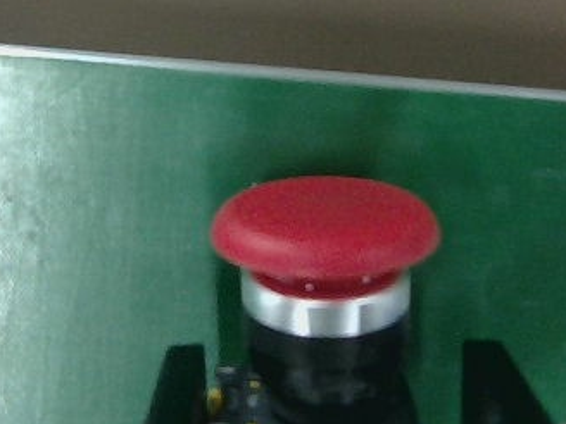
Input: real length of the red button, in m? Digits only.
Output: 0.040
